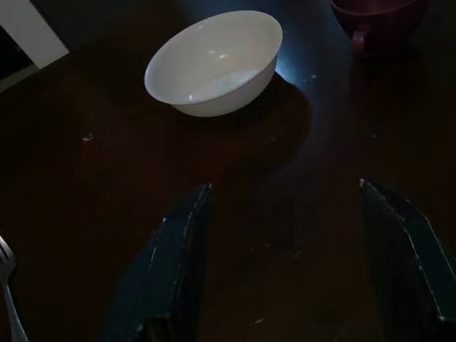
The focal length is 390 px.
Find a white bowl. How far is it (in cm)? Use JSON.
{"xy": [215, 61], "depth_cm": 45.2}
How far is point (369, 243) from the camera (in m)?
0.098
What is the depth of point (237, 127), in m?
0.385
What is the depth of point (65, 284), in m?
0.321
